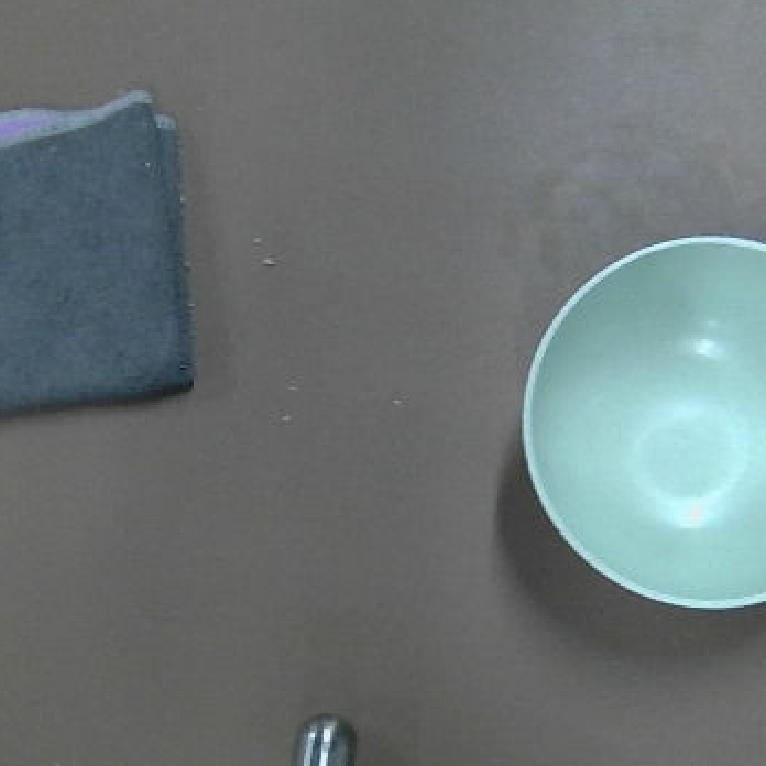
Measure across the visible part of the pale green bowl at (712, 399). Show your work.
Physical span ≈ 13.3 cm
Opposite edges: (712, 238), (712, 606)
Span in the image = 606 − 238 = 368 px
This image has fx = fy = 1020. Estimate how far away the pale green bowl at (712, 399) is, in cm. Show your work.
Distance = focal length × physical span ÷ span in the image = 1020 × 13.3 ÷ 368 = 36.9 cm
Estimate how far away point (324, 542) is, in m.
0.420
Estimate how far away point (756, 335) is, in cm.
39.4
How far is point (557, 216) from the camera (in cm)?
42.6
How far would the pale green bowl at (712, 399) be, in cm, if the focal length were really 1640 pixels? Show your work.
Distance = focal length × physical span ÷ span in the image = 1640 × 13.3 ÷ 368 = 59.3 cm
